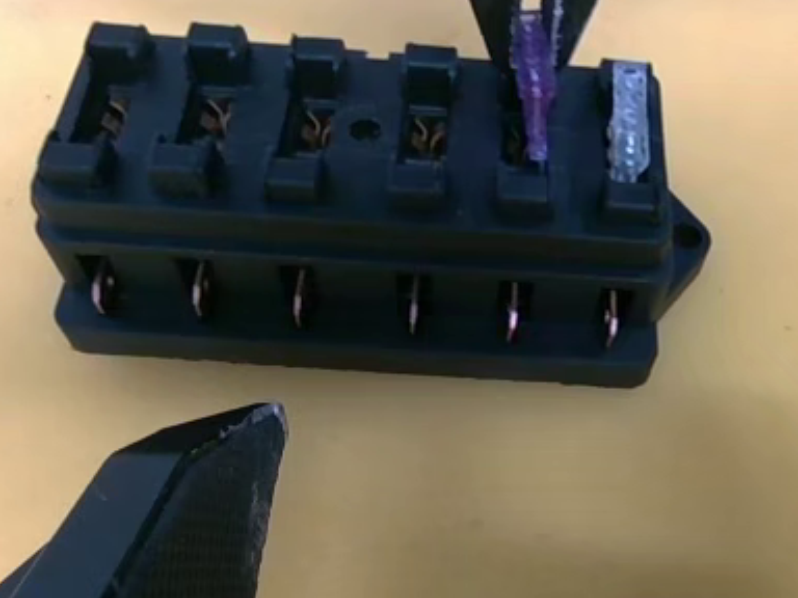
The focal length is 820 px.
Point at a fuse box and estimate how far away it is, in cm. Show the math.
Position in the image: (364, 202)
Endpoints: (34, 181), (703, 224)
Size in pixels = sqrt((703 - 34)^2 + (224 - 181)^2) = 670 px
Physical size ≈ 10.0 cm
Depth = focal length * physical size / size in pixels = 820 * 10.0 / 670 = 12.2 cm
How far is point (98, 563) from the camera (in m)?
0.063
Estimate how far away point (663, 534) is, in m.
0.116
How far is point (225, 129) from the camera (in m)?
0.123
